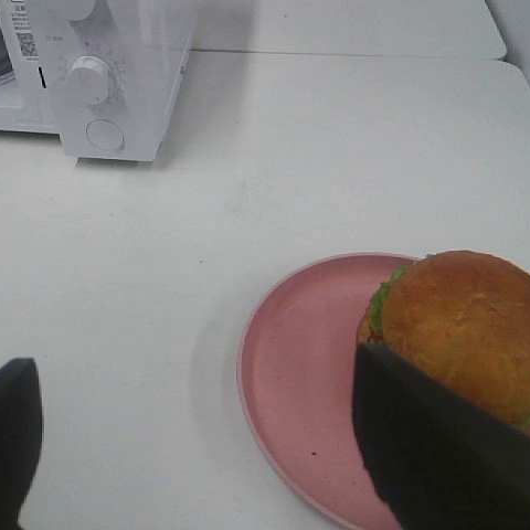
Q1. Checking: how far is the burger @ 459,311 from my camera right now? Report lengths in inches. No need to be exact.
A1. About 12 in from the camera.

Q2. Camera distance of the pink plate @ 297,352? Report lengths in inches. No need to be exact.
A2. About 16 in from the camera.

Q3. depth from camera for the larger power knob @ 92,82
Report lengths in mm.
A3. 461 mm or so.

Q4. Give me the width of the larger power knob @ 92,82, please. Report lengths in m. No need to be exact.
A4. Just about 0.04 m.

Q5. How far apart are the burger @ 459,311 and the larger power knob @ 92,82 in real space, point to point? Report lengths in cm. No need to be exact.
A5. Just about 33 cm.

